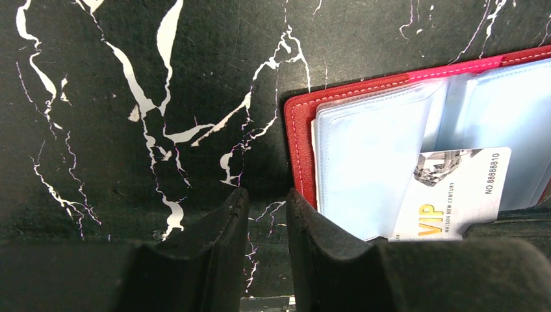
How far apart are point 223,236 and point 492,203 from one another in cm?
14.0

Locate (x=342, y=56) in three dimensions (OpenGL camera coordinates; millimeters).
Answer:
(31, 43, -118)

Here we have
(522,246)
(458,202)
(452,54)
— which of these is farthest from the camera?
(458,202)

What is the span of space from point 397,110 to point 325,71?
3.8 cm

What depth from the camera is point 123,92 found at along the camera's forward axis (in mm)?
113

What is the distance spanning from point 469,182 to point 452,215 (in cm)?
2.3

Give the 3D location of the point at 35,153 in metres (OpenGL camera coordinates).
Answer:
(-0.103, 0.002, -0.122)

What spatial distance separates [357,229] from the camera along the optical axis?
16.2 cm

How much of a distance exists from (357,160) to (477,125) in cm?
6.0

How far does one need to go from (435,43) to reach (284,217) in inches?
4.48

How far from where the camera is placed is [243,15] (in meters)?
0.105

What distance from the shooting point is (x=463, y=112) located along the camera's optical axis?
130 mm

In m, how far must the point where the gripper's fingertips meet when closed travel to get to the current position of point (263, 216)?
0.020

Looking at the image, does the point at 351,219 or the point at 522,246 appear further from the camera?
the point at 351,219

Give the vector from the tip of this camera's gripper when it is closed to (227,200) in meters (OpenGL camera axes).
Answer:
(-0.016, 0.000, 0.027)

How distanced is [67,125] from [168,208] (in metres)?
0.060

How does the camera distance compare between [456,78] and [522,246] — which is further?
[456,78]

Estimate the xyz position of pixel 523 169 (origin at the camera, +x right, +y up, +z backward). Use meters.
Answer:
(0.137, -0.006, -0.150)

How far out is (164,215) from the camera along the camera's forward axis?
15.0 centimetres

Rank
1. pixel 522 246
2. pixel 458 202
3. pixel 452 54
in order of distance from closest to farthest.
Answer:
1. pixel 522 246
2. pixel 452 54
3. pixel 458 202

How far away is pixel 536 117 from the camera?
0.135 metres

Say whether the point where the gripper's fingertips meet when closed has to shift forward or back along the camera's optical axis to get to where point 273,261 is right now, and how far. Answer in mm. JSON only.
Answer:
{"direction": "forward", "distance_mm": 34}

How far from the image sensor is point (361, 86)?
125 millimetres

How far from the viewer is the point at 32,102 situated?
0.110 meters

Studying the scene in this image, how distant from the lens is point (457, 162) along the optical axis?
13.5 cm

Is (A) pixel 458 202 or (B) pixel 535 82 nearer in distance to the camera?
(B) pixel 535 82

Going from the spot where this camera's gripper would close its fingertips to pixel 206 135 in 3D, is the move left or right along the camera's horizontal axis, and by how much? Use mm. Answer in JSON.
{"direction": "left", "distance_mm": 27}
